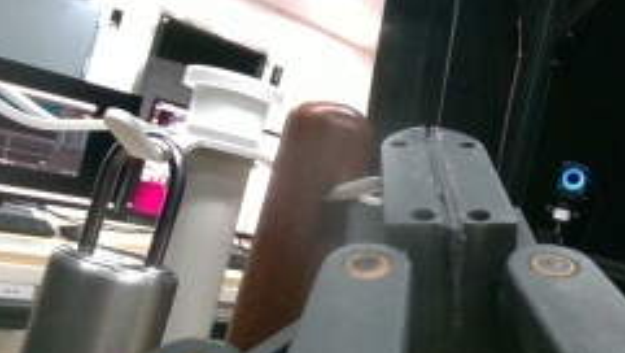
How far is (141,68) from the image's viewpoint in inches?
167.14

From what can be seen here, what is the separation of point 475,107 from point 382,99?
0.629 m

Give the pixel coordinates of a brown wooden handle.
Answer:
(302,206)

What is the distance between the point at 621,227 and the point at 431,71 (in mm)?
807

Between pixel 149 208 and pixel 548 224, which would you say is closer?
pixel 548 224

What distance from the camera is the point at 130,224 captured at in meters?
1.810

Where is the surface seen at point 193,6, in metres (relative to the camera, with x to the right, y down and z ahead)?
(-0.914, -1.324, 4.417)

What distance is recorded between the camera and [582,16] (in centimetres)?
137.4

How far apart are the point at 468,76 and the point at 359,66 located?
12.786 feet

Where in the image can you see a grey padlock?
[92,336]

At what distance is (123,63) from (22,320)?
3.503 m

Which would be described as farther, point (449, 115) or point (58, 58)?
point (58, 58)

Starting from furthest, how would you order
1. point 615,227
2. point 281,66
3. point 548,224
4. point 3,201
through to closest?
point 281,66 > point 3,201 > point 548,224 > point 615,227

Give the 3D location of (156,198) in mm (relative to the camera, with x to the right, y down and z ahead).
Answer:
(-449, 62, 1718)

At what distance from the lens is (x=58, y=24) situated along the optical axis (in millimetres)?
3867

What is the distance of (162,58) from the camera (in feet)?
14.452

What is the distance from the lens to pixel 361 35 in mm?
5025

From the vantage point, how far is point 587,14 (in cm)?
138.7

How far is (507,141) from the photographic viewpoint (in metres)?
1.428
